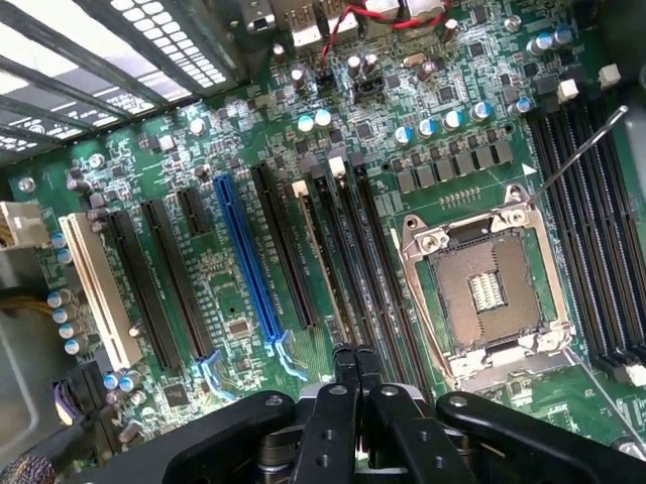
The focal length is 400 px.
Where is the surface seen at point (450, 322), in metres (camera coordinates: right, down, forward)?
(0.069, 0.041, 0.213)

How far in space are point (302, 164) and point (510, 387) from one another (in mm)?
166

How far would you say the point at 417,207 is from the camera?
0.21 meters

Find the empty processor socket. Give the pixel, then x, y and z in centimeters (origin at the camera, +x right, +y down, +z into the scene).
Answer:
[485,287], at (8.7, 2.2, 21.2)

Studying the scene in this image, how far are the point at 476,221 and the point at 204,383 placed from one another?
173mm

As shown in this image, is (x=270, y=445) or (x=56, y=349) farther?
(x=56, y=349)

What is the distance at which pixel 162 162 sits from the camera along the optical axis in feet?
0.70

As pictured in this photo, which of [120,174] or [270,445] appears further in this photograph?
[120,174]

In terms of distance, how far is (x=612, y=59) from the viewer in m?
0.20

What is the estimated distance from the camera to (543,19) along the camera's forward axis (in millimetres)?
199

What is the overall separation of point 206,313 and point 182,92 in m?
0.12

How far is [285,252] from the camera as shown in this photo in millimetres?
207

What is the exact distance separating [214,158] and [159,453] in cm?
16.0

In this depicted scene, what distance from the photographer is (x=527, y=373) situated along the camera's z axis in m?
0.21

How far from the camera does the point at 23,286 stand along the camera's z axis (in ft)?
0.68

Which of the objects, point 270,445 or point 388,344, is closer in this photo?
point 270,445

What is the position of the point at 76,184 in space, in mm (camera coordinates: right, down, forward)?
(-127, -32, 203)

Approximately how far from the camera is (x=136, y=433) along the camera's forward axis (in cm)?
22.5
